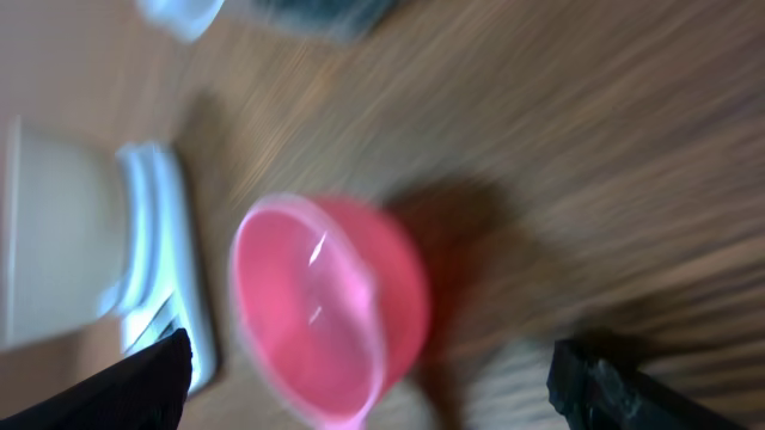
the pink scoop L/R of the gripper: left
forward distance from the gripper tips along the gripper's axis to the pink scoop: 5cm
